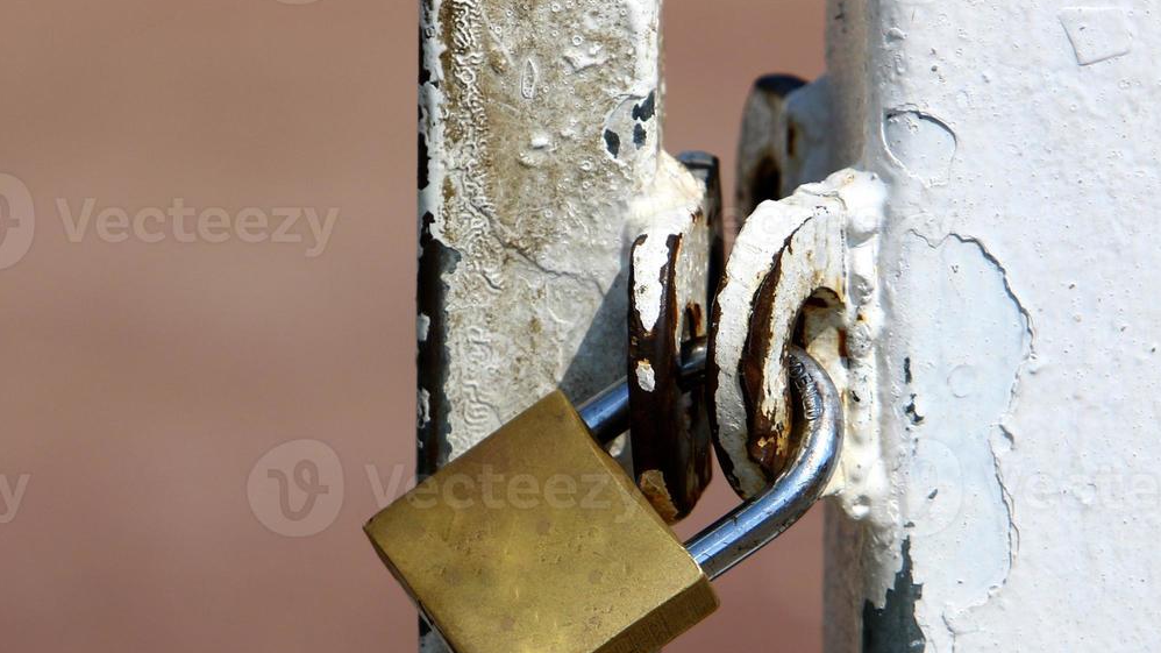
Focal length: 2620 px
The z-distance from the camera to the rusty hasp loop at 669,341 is 35.7 cm.
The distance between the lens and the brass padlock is 36.5 cm.
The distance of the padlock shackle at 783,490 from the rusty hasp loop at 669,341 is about 2.8 cm.
